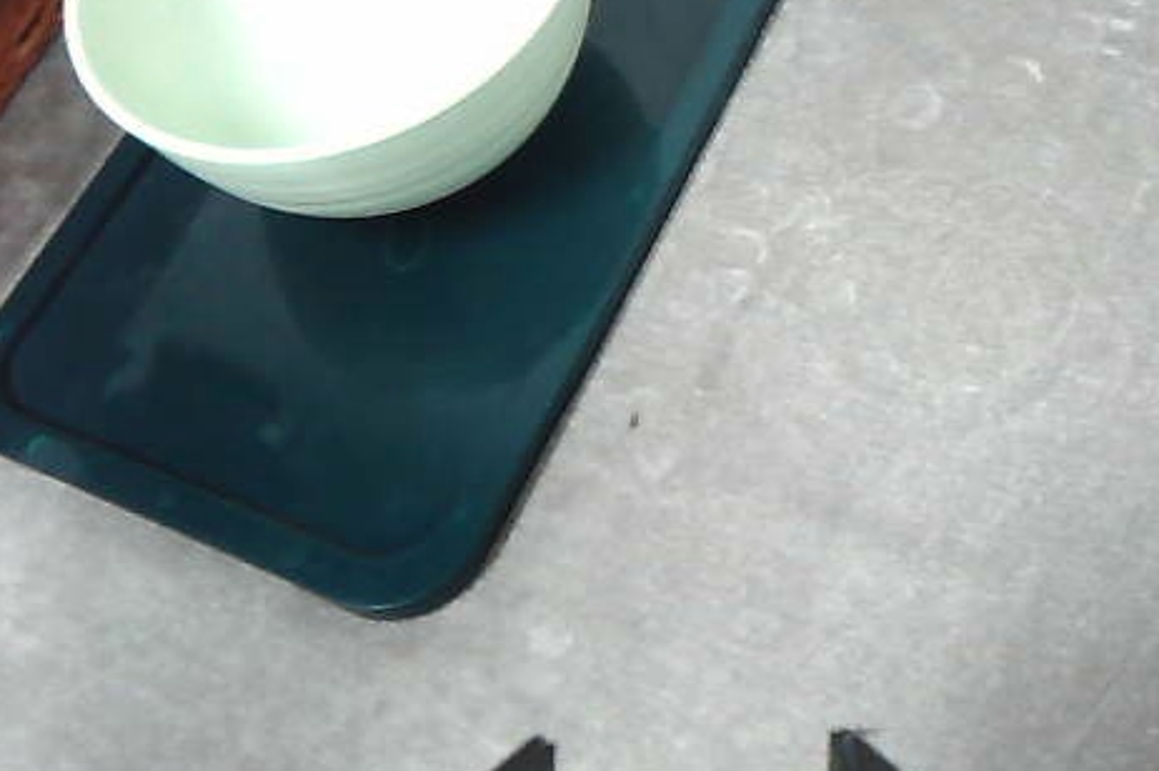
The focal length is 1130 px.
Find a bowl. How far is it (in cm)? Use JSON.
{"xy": [329, 58], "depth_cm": 32.4}
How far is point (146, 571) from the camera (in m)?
0.289
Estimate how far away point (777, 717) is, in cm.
25.4
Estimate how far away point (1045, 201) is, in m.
0.292
